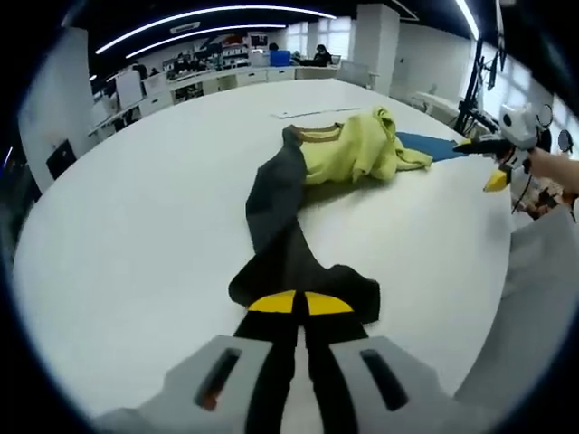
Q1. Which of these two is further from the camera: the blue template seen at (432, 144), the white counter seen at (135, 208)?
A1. the blue template

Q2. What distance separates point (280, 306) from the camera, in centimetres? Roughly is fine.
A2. approximately 9 cm

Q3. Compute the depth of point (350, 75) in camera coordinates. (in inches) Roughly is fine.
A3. approximately 92 in

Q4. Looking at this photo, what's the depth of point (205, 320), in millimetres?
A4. approximately 140 mm

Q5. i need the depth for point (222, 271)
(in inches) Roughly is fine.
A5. approximately 7 in

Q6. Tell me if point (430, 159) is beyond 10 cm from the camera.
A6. yes

